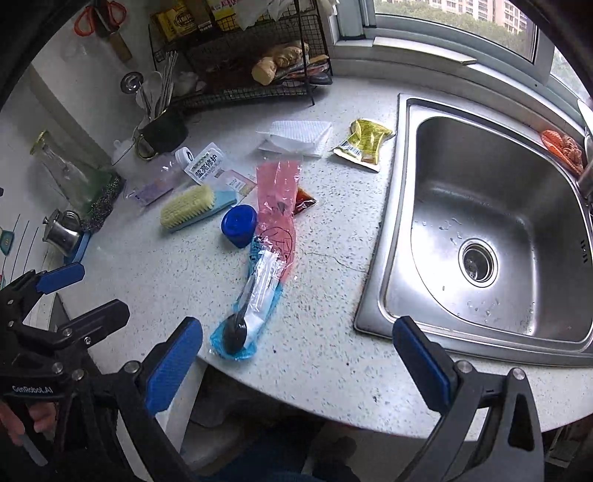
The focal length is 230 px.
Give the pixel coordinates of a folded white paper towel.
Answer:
[296, 138]

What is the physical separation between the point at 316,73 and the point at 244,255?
318 millimetres

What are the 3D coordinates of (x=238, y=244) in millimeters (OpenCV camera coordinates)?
(-67, -8, 249)

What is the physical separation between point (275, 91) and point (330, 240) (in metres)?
0.31

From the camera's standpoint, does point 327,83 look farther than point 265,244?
Yes

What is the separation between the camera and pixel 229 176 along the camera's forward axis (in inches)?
11.83

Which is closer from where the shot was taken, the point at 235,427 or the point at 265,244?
the point at 265,244

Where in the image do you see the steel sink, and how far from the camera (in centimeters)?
(481, 222), 38.6 centimeters

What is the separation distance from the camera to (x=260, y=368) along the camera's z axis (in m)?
0.19

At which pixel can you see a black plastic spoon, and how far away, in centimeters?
(237,330), 19.2 centimeters

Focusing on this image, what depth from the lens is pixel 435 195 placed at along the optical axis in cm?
43.2

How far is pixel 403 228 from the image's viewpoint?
22.0cm

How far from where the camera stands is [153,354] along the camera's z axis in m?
0.07

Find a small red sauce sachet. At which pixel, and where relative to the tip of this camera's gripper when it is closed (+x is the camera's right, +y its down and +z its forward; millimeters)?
[304,198], offset (6, -97, 126)

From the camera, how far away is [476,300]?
333mm

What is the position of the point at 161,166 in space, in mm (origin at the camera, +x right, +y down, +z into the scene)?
(-219, -137, 297)

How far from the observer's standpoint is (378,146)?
260 mm

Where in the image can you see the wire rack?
(241, 56)

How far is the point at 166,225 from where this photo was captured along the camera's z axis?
0.900 feet

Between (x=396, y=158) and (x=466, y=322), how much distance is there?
0.21 meters

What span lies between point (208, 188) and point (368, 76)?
408 mm

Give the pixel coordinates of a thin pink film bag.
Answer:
(278, 207)

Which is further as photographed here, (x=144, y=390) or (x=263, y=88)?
(x=263, y=88)
